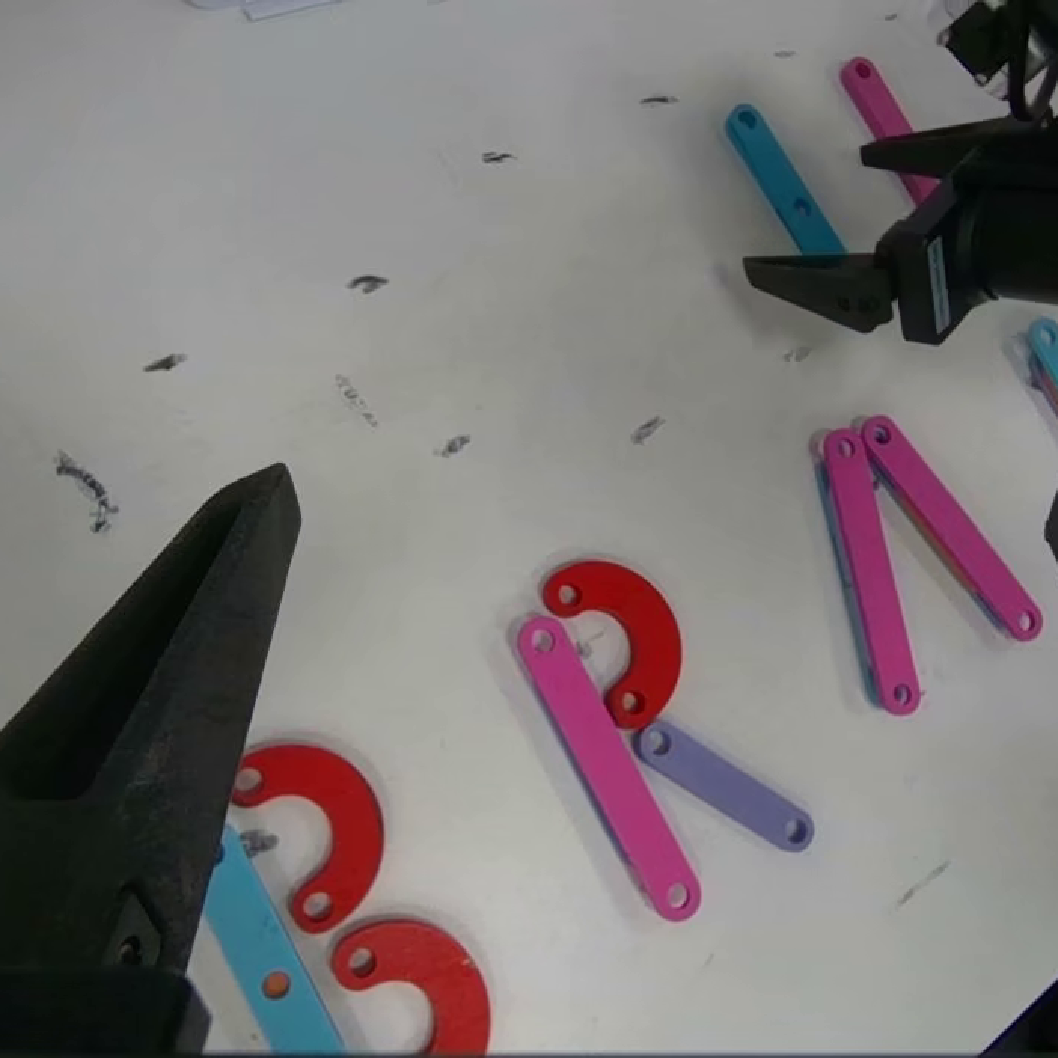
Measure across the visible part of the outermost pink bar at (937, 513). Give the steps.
Actual size ≈ 13.1 cm
Opposite edges: (865, 421), (1035, 636)
Apparent size = √((1035 − 865)² + (636 − 421)²) = 274 px
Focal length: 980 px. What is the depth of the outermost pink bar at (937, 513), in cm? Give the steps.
Distance = focal length × actual size ÷ apparent size = 980 × 13.1 ÷ 274 = 46.9 cm
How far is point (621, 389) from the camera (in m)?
0.428
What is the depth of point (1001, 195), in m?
0.365
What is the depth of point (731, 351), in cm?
45.0
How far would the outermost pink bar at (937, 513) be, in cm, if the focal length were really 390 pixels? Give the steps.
Distance = focal length × actual size ÷ apparent size = 390 × 13.1 ÷ 274 = 18.6 cm
